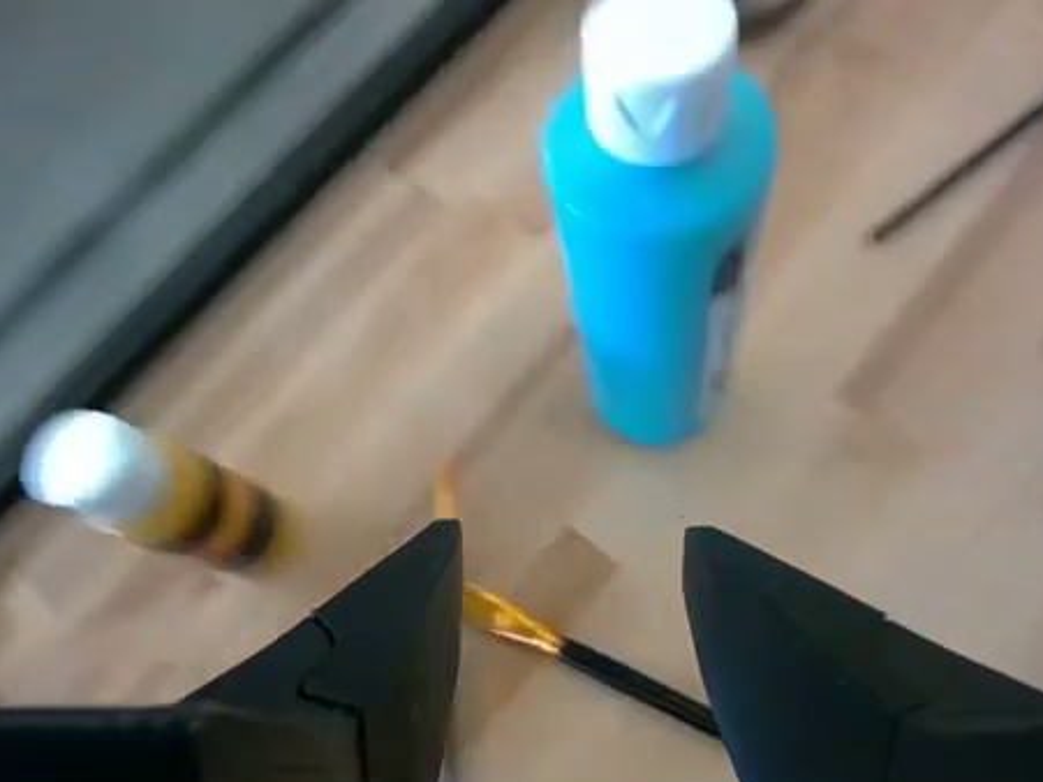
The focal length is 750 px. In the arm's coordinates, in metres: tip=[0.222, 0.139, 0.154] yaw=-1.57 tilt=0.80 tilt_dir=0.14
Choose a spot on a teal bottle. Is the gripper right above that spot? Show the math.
Teal bottle: pixel (662, 128)
Where the gripper would land: (604, 674)
Gap right in the image ≈ 0.020 m
Gap up in the image ≈ 0.080 m
Image right, in the arm's axes = (cos(yaw), sin(yaw)) = (cos(-1.57), sin(-1.57)) = (0.001, -1.000)
Image up, in the arm's axes = (-sin(yaw), cos(yaw)) = (1.000, 0.001)
Move = gap right × image right + gap up × image up = 0.020 × (0.001, -1.000) + 0.080 × (1.000, 0.001) = (0.080, -0.020) m
Goal = tip + move = (0.222, 0.139) + (0.080, -0.020) = (0.302, 0.119) m
Distance to move = √(0.080² + (-0.020)²) = 0.082 m
Lined up (within 0.02 m)? 0.082 ≥ 0.02, so no
